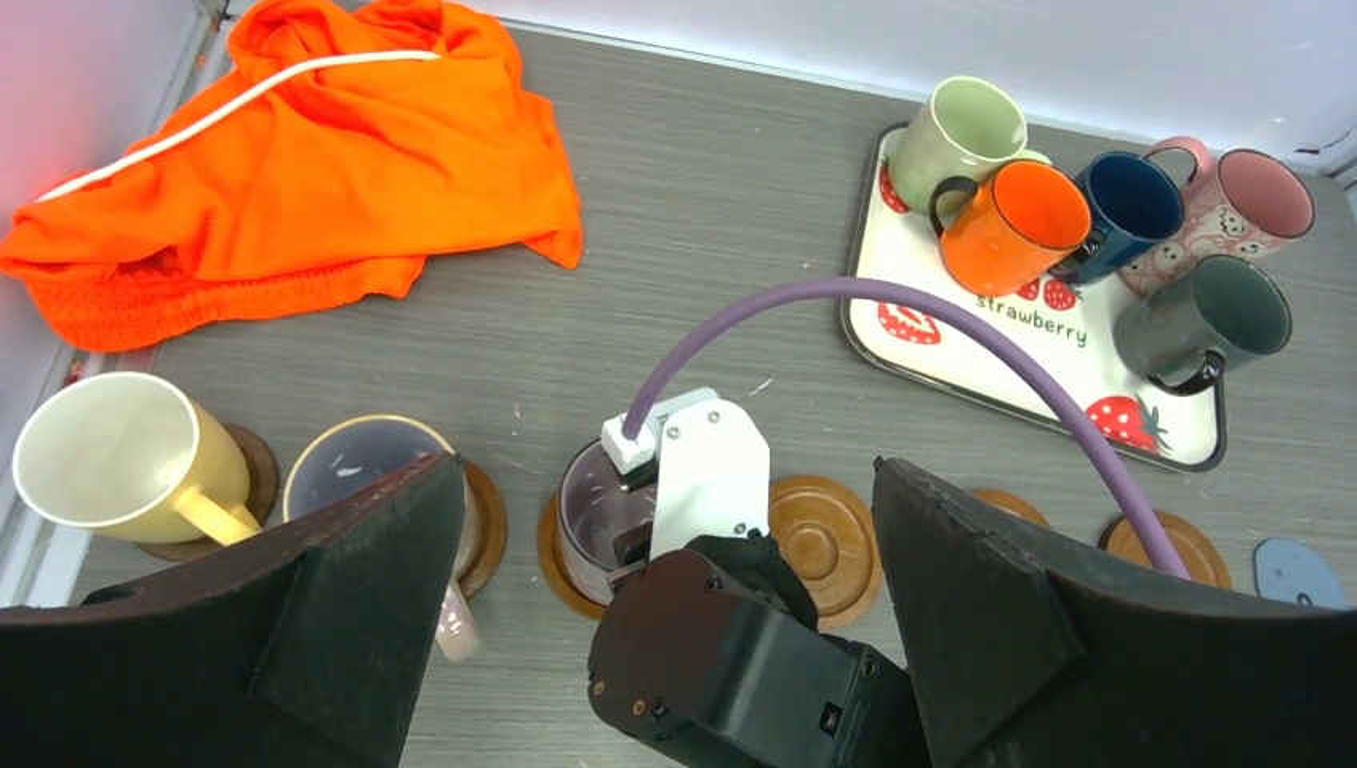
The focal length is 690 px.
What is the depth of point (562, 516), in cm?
38.0
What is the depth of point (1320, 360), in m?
0.662
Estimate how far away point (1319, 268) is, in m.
0.708
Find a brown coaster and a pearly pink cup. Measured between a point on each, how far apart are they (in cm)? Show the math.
Brown coaster: pixel (816, 511), depth ≈ 50.3 cm
Pearly pink cup: pixel (1245, 199), depth ≈ 55.2 cm
Gap across the image ≈ 43.2 cm
Depth gap = 55.2 - 50.3 = 4.9 cm
Distance = sqrt(gap across the image^2 + depth gap^2) = sqrt(43.2^2 + 4.9^2) = 43.5 cm
